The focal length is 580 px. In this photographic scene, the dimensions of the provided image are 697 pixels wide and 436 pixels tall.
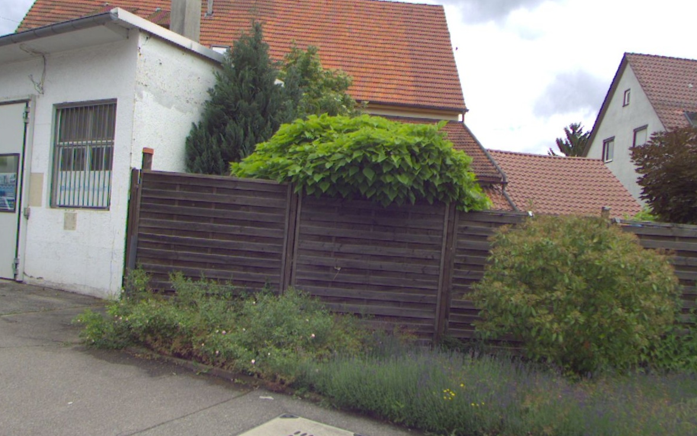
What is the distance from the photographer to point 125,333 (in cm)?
636

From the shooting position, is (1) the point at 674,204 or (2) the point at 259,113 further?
(2) the point at 259,113

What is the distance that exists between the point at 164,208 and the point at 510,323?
159 inches

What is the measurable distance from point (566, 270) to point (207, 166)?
6568 mm

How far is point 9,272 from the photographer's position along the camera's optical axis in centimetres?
1060

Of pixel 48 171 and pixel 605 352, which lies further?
pixel 48 171

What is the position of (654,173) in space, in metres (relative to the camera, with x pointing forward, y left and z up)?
(8.28, -4.22, 0.58)

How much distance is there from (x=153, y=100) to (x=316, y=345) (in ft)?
19.2

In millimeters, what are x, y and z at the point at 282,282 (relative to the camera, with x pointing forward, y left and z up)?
(6762, 773, -721)

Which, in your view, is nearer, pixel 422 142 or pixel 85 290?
pixel 422 142

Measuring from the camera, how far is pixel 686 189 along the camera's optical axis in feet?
26.2

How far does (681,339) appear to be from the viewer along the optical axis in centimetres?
721

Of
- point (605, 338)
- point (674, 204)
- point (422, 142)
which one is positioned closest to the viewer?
point (605, 338)

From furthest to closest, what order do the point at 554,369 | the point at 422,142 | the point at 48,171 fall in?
the point at 48,171
the point at 422,142
the point at 554,369

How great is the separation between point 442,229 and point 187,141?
5500 mm

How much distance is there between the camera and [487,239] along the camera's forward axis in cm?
697

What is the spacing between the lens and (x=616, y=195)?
20.7 m

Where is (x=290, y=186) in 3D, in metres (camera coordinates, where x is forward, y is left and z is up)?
(6.84, 0.68, 0.35)

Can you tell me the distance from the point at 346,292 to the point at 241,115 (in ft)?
15.7

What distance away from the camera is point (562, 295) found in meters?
5.28

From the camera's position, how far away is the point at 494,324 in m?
5.92

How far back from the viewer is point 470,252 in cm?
697

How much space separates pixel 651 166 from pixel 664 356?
10.9 feet
